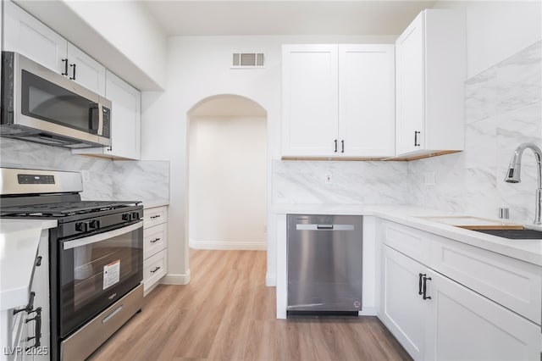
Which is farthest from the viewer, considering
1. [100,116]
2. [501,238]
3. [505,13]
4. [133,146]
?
[133,146]

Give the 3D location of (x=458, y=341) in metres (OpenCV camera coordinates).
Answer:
(0.84, 0.72, 1.23)

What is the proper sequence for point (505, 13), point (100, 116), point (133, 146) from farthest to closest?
1. point (133, 146)
2. point (100, 116)
3. point (505, 13)

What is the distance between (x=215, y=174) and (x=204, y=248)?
1280 mm

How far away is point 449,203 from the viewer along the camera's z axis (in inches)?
83.2

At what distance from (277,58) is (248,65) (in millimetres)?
318

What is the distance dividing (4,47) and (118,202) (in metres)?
1.09

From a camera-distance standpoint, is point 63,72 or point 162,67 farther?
point 162,67

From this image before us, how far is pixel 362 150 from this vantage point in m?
2.49

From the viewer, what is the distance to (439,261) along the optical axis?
1.37m

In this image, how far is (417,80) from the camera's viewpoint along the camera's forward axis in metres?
2.10

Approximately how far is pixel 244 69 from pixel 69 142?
1.77 m

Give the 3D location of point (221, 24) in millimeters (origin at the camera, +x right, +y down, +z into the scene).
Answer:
(-496, -1565, 2746)

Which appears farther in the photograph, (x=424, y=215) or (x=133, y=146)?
(x=133, y=146)

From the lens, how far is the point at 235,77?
9.70ft

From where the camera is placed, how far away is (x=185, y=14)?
8.54 feet

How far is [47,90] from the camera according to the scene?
167 cm

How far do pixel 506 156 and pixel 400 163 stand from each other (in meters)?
1.18

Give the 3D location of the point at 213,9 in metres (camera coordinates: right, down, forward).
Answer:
(-0.53, -1.57, 2.53)

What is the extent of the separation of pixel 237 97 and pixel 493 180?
2.35 m

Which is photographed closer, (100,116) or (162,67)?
(100,116)

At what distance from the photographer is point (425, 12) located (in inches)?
78.3

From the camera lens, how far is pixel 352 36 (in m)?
2.92
